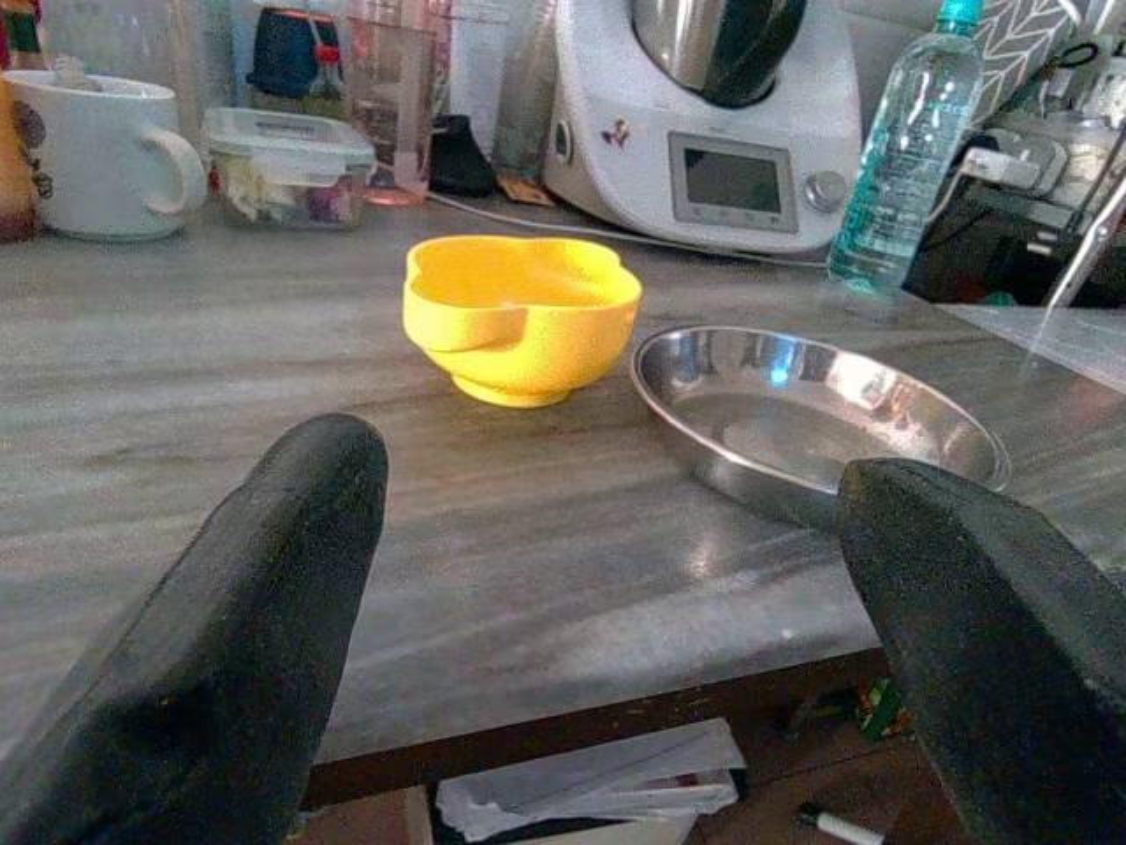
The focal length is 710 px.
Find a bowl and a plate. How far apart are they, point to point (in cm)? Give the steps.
Bowl: pixel (516, 315), depth ≈ 27.7 cm
Plate: pixel (811, 418), depth ≈ 34.9 cm
Offset across the image ≈ 14.5 cm
Depth offset = 34.9 - 27.7 = 7.2 cm
Distance = √(offset across the image² + depth offset²) = √(14.5² + 7.2²) = 16.2 cm
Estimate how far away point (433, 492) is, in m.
0.262
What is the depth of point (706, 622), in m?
0.227
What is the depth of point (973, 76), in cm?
55.1
